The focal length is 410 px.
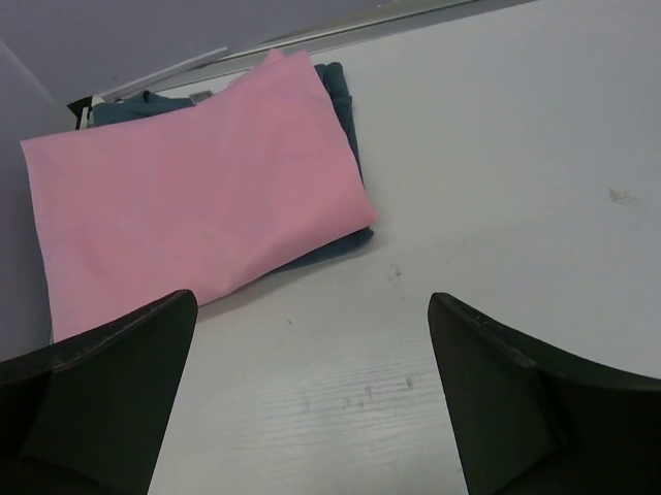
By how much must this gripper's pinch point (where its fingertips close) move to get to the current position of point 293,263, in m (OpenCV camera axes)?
(-0.021, -0.009, 0.188)

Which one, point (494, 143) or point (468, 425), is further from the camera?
point (494, 143)

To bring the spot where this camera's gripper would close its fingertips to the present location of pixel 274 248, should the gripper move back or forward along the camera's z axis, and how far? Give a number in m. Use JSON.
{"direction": "forward", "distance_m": 0.152}

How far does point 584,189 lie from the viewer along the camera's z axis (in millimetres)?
334

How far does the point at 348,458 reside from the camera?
0.275 metres

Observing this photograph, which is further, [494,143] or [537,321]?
[494,143]

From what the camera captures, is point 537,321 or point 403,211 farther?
point 403,211

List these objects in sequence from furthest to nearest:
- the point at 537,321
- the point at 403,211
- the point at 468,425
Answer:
the point at 403,211 → the point at 537,321 → the point at 468,425

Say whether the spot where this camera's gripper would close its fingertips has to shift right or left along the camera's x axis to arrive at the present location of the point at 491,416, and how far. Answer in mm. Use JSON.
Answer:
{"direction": "right", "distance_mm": 45}

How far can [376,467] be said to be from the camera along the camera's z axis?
0.885 ft

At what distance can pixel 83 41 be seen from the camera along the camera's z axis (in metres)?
0.451

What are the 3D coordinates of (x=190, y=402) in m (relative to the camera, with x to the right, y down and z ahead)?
(-0.104, 0.115, 0.309)

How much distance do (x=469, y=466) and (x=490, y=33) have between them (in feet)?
1.500

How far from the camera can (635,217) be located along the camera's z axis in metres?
0.316

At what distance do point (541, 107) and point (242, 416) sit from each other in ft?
1.244

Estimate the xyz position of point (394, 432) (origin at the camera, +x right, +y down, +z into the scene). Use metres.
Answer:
(0.047, 0.124, 0.278)

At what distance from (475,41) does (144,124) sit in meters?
0.351

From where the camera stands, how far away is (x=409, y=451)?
271 millimetres

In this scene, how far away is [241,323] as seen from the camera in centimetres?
33.1

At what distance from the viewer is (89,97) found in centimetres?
50.8

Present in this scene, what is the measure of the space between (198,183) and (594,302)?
1.053 feet

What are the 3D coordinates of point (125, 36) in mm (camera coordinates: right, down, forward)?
(-228, -247, 454)

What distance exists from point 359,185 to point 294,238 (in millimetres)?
62

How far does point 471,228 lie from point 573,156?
116 millimetres

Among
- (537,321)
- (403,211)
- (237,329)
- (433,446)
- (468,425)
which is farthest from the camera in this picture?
(403,211)

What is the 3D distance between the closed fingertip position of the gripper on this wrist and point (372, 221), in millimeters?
167

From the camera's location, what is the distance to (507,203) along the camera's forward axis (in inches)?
13.35
